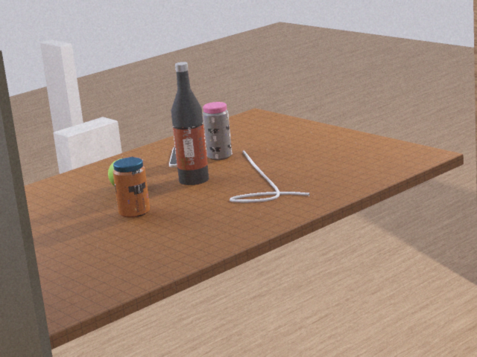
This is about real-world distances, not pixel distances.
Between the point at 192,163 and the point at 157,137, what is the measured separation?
362.5cm

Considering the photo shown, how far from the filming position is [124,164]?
2504 mm

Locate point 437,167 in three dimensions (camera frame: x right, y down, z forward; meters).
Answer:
(0.489, -0.027, 2.688)

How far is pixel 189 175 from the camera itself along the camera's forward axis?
2.701 m

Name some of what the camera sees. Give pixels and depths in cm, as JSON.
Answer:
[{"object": "jar", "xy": [130, 187], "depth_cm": 250.4}]

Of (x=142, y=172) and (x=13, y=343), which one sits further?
(x=142, y=172)

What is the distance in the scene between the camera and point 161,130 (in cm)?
641.0

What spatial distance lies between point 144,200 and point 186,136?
22.3 centimetres

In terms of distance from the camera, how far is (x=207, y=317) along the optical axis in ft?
13.366

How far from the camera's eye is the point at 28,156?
6.163m

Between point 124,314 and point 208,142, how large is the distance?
33.10 inches

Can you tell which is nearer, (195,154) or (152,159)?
(195,154)

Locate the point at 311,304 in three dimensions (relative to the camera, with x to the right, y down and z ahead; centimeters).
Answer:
(27.6, 47.4, 410.1)

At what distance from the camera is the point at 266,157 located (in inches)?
112.61

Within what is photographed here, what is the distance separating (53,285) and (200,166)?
60.9 cm

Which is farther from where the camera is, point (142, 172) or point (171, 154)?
point (171, 154)

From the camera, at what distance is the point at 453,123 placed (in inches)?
237.42

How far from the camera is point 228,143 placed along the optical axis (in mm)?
2865
